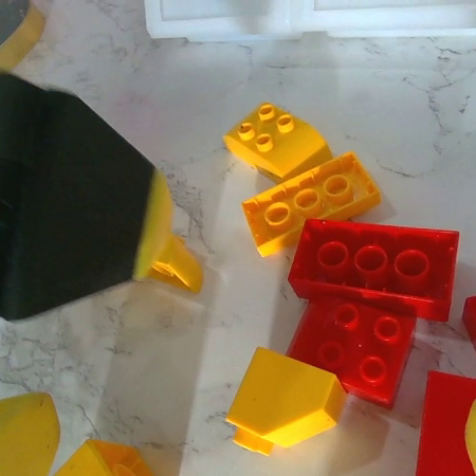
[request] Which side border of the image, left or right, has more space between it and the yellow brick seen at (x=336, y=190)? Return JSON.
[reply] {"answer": "left"}
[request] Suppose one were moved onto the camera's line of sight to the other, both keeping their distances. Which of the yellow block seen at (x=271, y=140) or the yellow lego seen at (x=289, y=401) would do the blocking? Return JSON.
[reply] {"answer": "the yellow lego"}
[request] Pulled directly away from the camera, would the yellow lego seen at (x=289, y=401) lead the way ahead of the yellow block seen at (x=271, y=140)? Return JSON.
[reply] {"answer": "no"}
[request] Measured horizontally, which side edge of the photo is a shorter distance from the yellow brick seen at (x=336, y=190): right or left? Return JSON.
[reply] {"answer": "right"}
